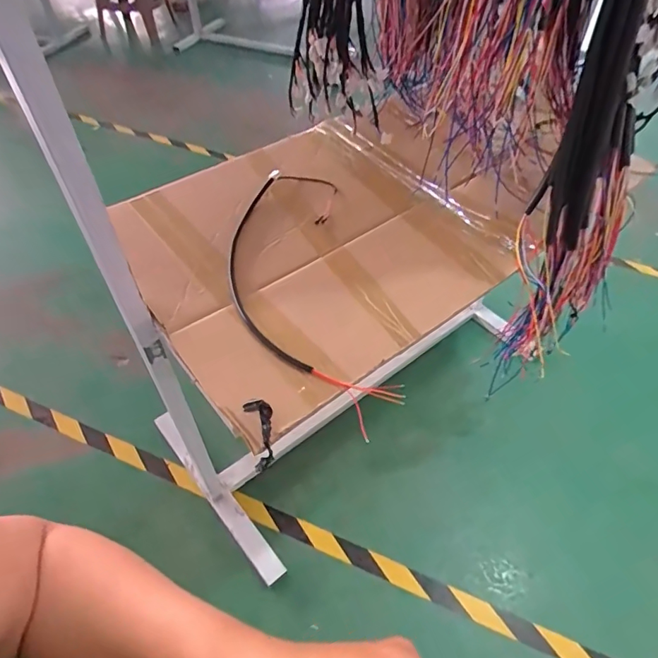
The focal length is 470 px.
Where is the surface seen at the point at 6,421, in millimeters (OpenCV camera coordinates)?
(-776, 221, 1132)

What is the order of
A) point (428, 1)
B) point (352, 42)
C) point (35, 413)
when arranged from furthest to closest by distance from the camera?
1. point (35, 413)
2. point (428, 1)
3. point (352, 42)

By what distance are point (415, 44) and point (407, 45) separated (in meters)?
0.016

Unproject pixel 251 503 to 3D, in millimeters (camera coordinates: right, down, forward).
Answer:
(-172, 389, 1050)

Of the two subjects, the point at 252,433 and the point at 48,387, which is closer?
the point at 252,433

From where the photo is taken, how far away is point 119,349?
1.268 metres

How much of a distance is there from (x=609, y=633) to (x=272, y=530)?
71.0 centimetres

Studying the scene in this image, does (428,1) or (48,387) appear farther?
(48,387)

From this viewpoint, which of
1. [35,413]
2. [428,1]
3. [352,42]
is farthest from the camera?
[35,413]

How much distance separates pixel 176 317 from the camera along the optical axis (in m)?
0.609

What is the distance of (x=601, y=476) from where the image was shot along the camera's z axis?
105.5cm

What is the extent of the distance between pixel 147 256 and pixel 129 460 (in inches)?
23.90

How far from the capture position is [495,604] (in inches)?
36.83

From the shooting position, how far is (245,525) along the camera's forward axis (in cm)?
101.2

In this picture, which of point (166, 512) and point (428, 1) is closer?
point (428, 1)

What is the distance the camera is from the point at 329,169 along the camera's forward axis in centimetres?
80.7

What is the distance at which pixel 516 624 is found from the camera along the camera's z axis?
916mm

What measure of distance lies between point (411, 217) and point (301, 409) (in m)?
0.390

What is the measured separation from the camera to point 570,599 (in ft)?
3.238

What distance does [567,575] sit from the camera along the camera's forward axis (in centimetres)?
100.6

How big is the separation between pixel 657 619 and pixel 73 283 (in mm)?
1539

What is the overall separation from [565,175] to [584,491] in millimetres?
744

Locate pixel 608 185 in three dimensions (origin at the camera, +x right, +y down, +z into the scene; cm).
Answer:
(43.5, -22.4, 73.4)
